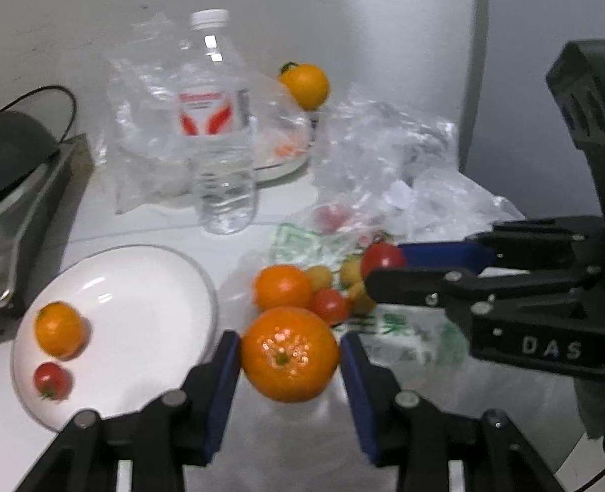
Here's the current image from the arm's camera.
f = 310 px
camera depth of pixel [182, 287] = 234 millimeters.
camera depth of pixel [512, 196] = 524 millimeters.
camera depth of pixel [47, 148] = 319 millimeters.
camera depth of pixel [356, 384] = 89 millimeters.
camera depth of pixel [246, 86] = 258 millimeters.
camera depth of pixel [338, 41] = 556 millimeters.
